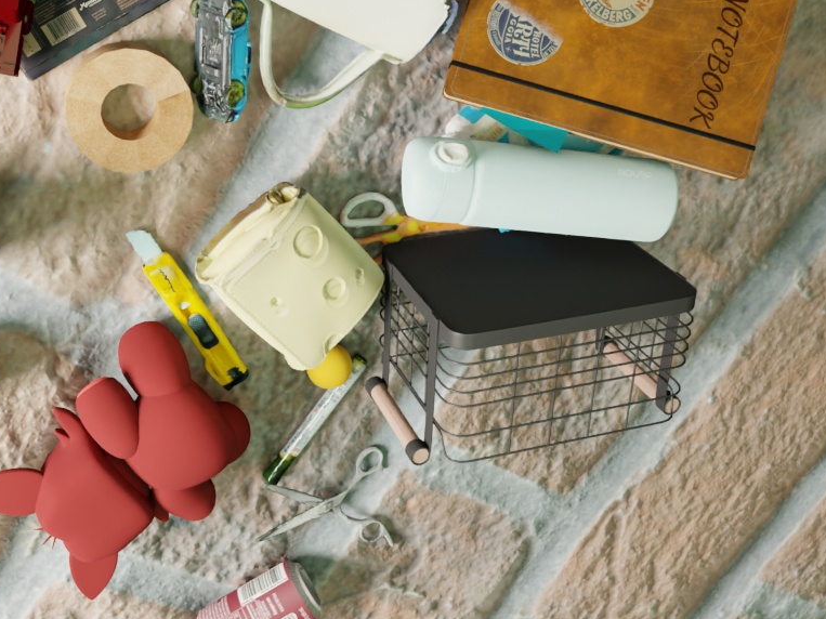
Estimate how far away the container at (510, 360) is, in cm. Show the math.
Edge pixels: (381, 346), (688, 346)
True span across the line of sight ≈ 25.4 cm
Span in the image = 688 − 381 = 307 px
Focal length ≈ 990 px
Depth = focal length × true span ÷ span in the image = 990 × 25.4 ÷ 307 = 81.9 cm
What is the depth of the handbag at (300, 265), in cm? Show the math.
Edge pixels: (235, 216), (354, 328)
True span across the line of sight ≈ 13.2 cm
Span in the image = √((354 − 235)² + (328 − 216)²) = 163 px
Depth = focal length × true span ÷ span in the image = 990 × 13.2 ÷ 163 = 80.2 cm
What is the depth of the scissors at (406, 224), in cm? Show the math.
Edge pixels: (345, 227), (454, 223)
True span across the line of sight ≈ 9.3 cm
Span in the image = √((454 − 345)² + (227 − 223)²) = 109 px
Depth = focal length × true span ÷ span in the image = 990 × 9.3 ÷ 109 = 84.5 cm
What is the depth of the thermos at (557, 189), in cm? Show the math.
Edge pixels: (401, 173), (679, 201)
True span across the line of sight ≈ 21.3 cm
Span in the image = √((679 − 401)² + (201 − 173)²) = 279 px
Depth = focal length × true span ÷ span in the image = 990 × 21.3 ÷ 279 = 75.6 cm
